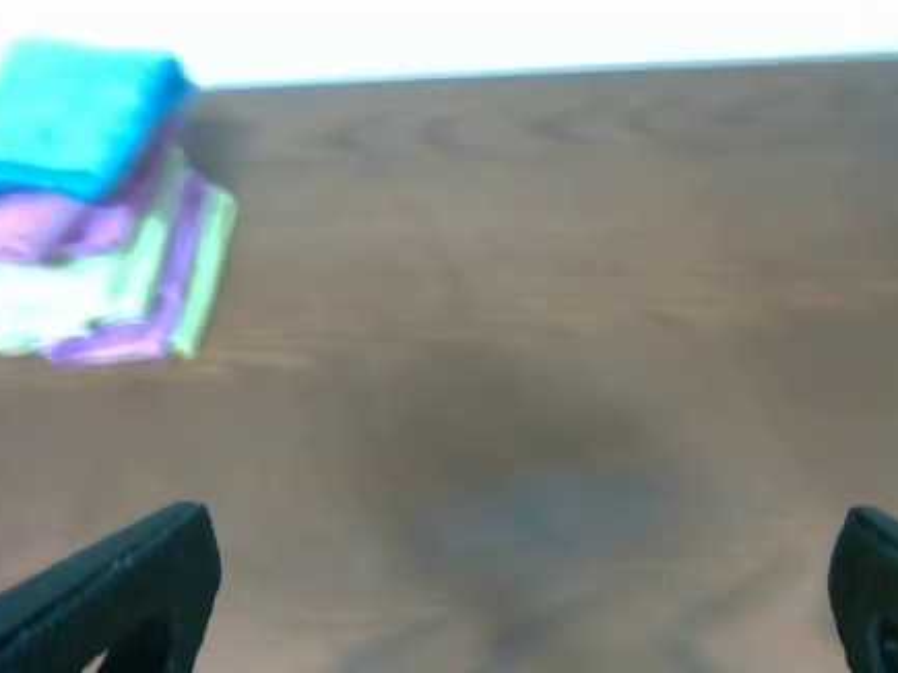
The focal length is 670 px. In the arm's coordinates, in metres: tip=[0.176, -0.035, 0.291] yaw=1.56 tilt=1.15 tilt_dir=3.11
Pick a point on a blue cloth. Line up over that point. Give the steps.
Blue cloth: pixel (52, 133)
Spot straight below the gripper: below the picture
Offset right in the picture ≈ -0.275 m
Offset up in the picture ≈ 0.299 m
Picture right, in the arm's axes = (cos(yaw), sin(yaw)) = (cos(1.56), sin(1.56)) = (0.011, 1.000)
Picture up, in the arm's axes = (-sin(yaw), cos(yaw)) = (-1.000, 0.011)
Move = offset right × picture right + offset up × picture up = -0.275 × (0.011, 1.000) + 0.299 × (-1.000, 0.011) = (-0.302, -0.272) m
Target = tip + move = (0.176, -0.035) + (-0.302, -0.272) = (-0.126, -0.307) m
Distance to move = √((-0.302)² + (-0.272)²) = 0.406 m
Lined up before moving (within 0.02 m)? 0.406 ≥ 0.02, so no
